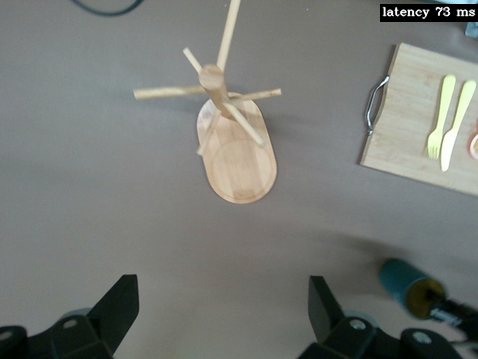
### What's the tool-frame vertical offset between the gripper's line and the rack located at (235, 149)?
9.2 centimetres up

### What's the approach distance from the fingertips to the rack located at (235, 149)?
41.5 centimetres

